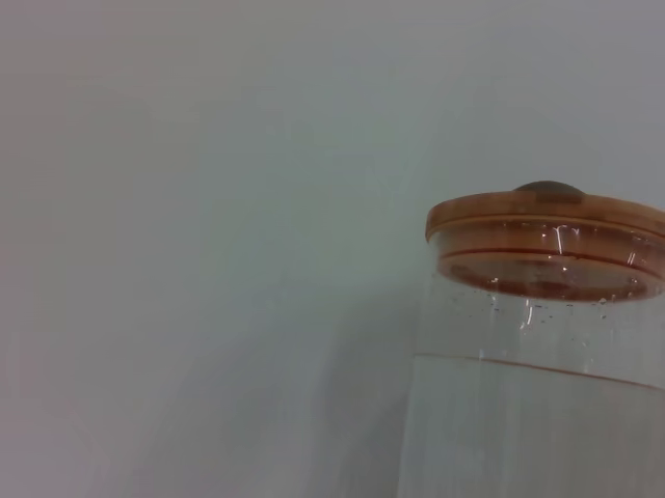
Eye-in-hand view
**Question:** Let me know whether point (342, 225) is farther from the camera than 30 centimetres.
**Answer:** yes

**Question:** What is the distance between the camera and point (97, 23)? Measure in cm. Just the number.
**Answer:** 50.4

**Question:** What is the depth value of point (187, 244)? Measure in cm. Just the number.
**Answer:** 47.2

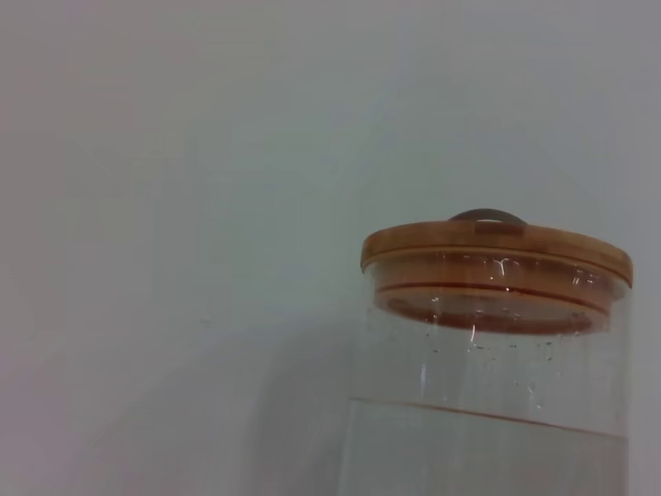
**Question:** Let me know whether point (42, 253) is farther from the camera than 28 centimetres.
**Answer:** yes

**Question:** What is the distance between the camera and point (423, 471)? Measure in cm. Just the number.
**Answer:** 30.0

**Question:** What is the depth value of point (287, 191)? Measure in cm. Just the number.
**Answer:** 46.3

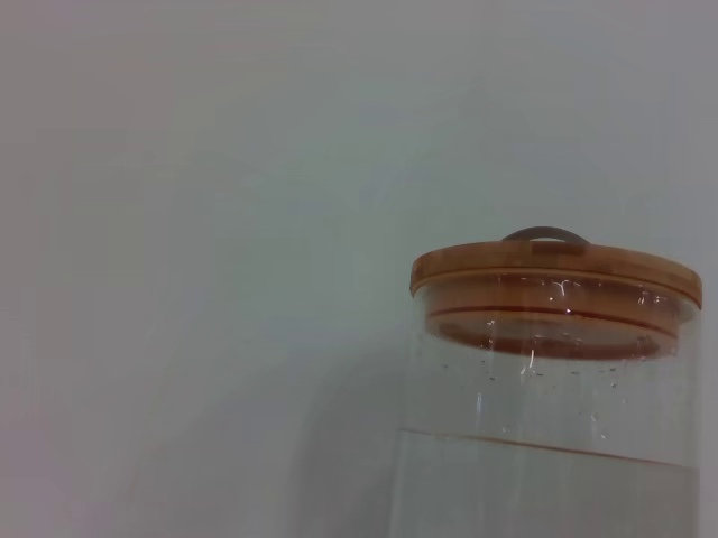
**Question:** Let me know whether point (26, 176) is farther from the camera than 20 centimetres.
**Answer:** yes

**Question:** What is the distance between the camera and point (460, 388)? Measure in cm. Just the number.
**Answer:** 34.6

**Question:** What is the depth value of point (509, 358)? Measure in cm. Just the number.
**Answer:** 33.3

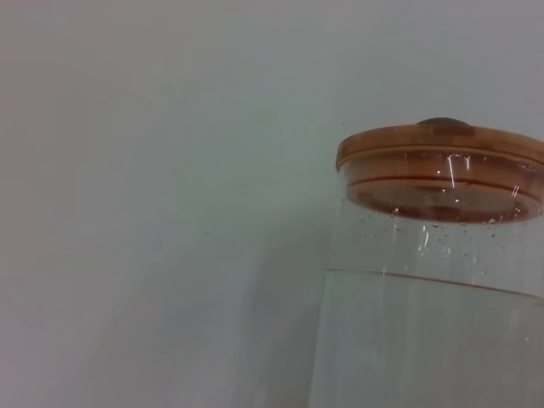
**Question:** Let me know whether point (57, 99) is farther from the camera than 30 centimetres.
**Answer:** yes

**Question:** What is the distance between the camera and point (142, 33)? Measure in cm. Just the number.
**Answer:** 46.7

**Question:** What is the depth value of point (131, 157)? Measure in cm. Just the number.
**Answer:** 44.4

